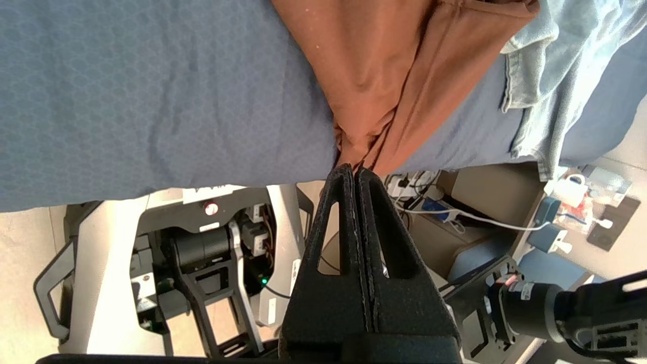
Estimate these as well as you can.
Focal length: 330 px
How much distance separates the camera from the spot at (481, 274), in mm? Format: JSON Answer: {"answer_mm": 514}
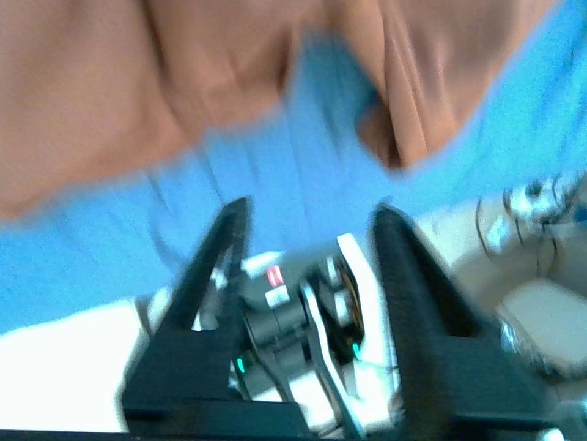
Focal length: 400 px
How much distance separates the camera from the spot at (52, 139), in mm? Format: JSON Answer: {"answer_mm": 181}
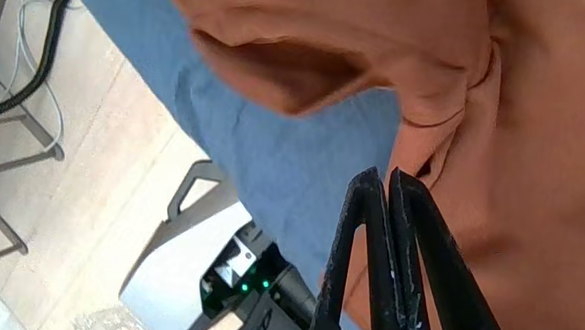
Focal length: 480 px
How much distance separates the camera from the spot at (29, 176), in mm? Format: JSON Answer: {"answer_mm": 1484}
